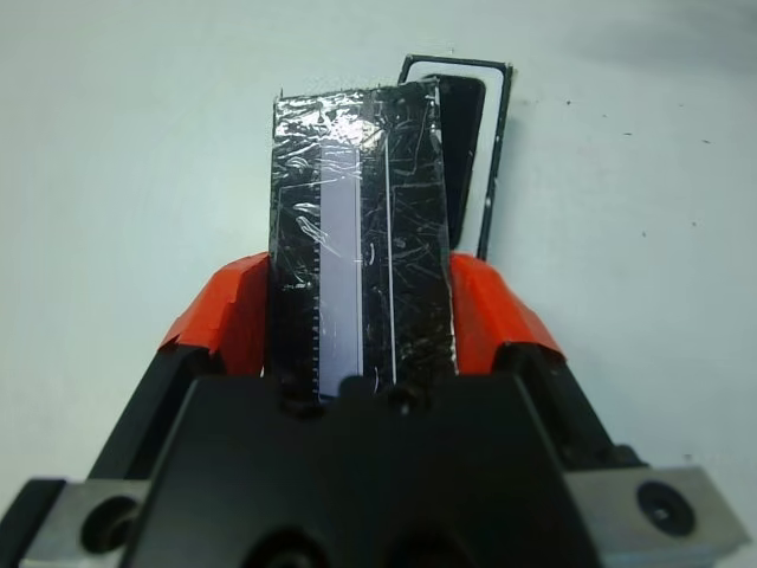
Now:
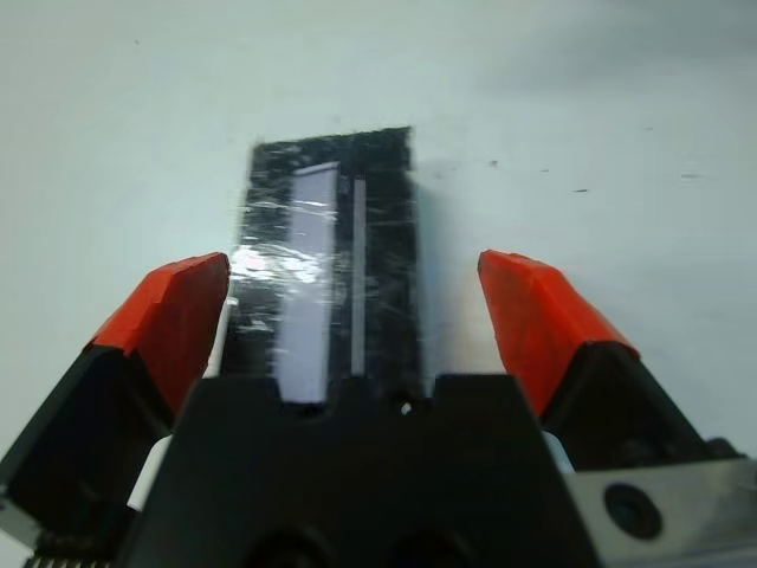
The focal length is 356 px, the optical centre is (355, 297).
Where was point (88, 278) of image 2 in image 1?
[255, 123]
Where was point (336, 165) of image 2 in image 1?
moved
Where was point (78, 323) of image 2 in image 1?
[246, 150]
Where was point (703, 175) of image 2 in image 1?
[722, 147]
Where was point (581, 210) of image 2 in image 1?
[630, 148]
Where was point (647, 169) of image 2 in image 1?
[684, 134]
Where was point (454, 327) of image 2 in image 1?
[523, 201]
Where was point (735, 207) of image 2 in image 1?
[739, 171]
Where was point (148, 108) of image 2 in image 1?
[313, 16]
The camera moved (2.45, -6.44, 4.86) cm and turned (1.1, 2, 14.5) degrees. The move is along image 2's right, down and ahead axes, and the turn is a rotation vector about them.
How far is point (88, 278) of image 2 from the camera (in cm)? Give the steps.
In image 1: (255, 123)
Lens distortion: small
Without the rotation = (255, 123) rotated by (-1.1, -2, -14.5) degrees = (203, 161)
Parallax in y = 161 - 278 = -117 px
Pixels from centre = 161 - 297 = -136 px
Depth = (focal length * move down - pixels from centre * move ahead) / parallax = (356 * (-6.44) - (-136) * 4.86) / (-117) = (-2292.64 - (-660.96)) / (-117) = -1631.68 / (-117) = 13.9 cm
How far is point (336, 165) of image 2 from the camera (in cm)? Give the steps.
In image 1: it moved, so can't triangulate
Estimated depth ~ 11.7 cm
